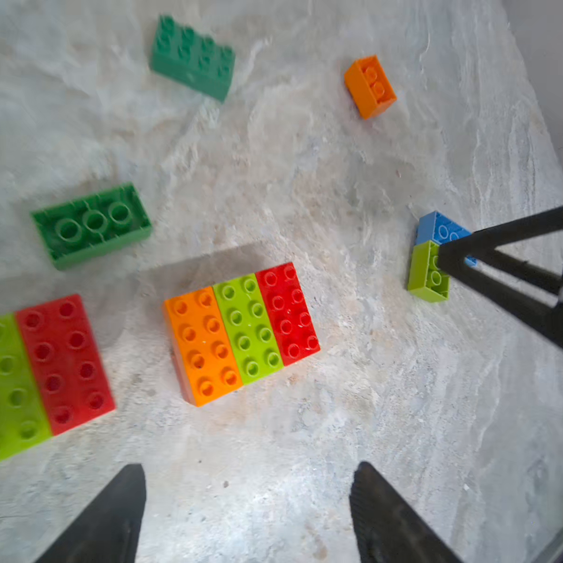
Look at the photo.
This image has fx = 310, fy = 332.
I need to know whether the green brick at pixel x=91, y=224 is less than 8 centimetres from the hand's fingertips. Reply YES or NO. NO
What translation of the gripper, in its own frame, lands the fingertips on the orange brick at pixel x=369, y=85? right by 12.1 centimetres / up by 12.0 centimetres / forward by 30.7 centimetres
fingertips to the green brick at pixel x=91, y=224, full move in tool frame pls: left by 10.1 centimetres / up by 3.4 centimetres / forward by 13.7 centimetres
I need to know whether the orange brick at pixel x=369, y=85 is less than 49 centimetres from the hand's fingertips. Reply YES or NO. YES
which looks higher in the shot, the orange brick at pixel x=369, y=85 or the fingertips the orange brick at pixel x=369, y=85
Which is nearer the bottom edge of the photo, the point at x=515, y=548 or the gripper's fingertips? the point at x=515, y=548
